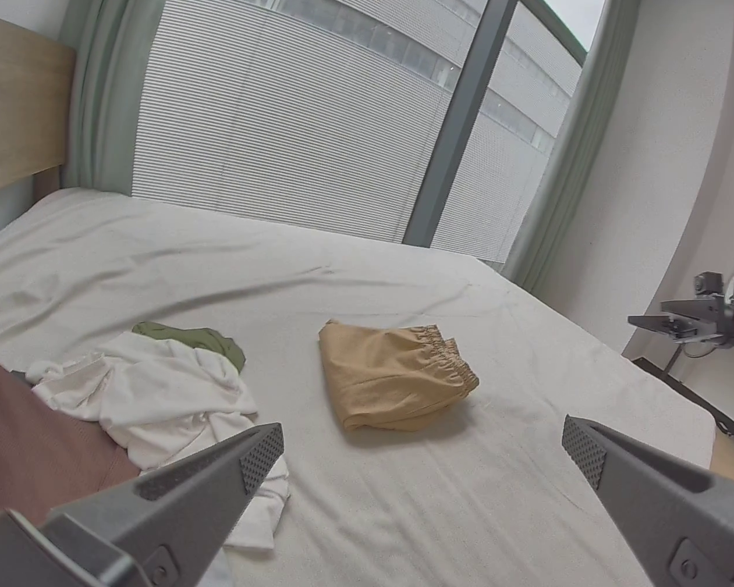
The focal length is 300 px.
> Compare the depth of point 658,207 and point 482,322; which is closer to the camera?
point 482,322
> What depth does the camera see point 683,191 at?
111.7 cm
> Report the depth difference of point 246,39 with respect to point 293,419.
51.9 cm
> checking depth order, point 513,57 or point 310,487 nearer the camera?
point 310,487
